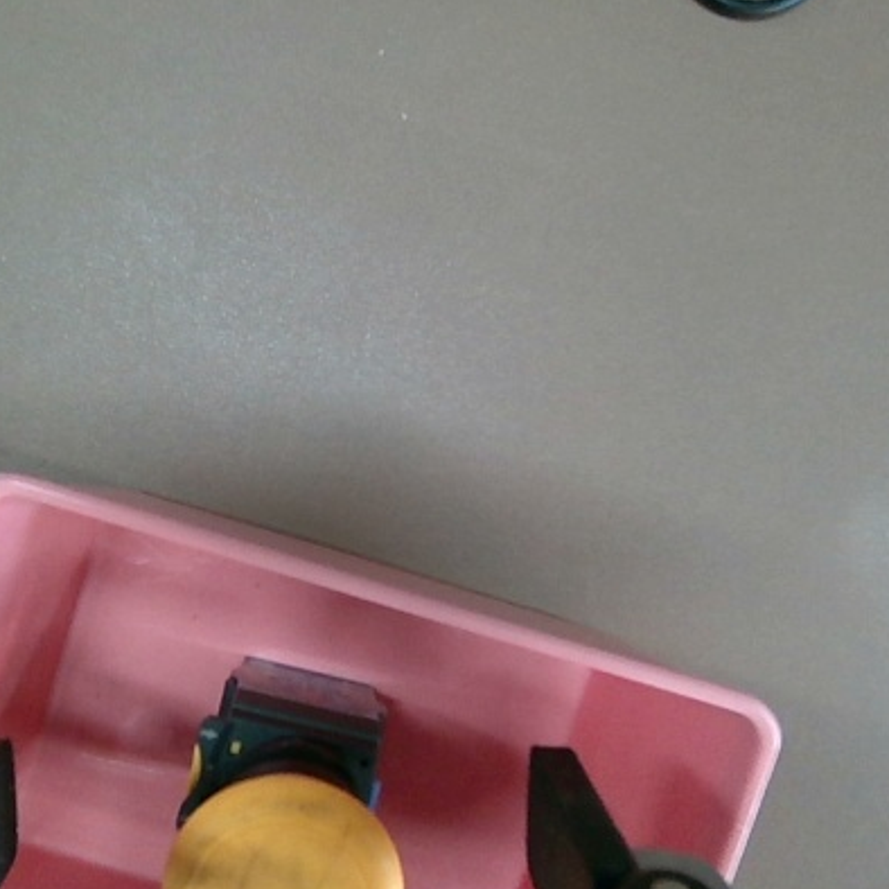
I'd like to know the vertical offset, gripper frame, from my fingers' line to the pink bin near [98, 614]. In inches, please.
up 0.5
Give the horizontal offset in the image from the fingertips to the pink bin. In inches, please.
left 1.9
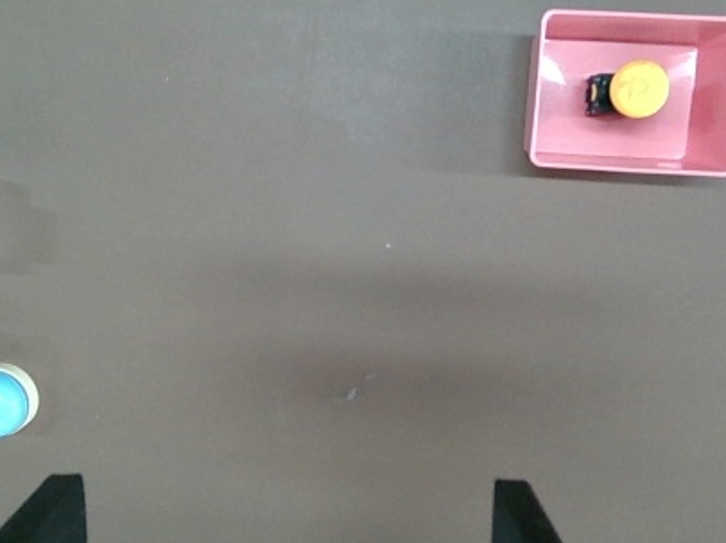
I'd like to know the vertical offset, gripper frame, from my fingers' line to the yellow button. In inches, please.
up 5.2
Give the horizontal offset in the image from the fingertips to the yellow button. In inches, please.
right 8.6
